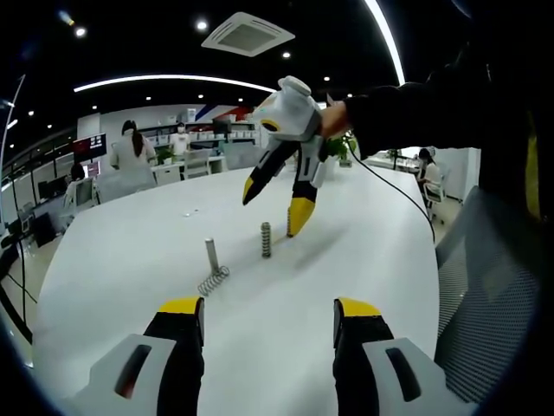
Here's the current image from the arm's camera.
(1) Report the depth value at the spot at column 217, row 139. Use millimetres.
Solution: About 4861 millimetres.
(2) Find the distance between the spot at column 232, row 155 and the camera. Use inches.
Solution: About 88.3 inches.
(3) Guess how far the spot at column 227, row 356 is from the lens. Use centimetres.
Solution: About 13.0 centimetres.
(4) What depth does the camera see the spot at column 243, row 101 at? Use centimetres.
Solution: About 569.6 centimetres.
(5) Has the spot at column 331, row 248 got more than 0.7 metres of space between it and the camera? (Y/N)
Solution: N.
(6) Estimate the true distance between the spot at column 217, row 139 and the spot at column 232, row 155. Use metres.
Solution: About 3.186 metres.
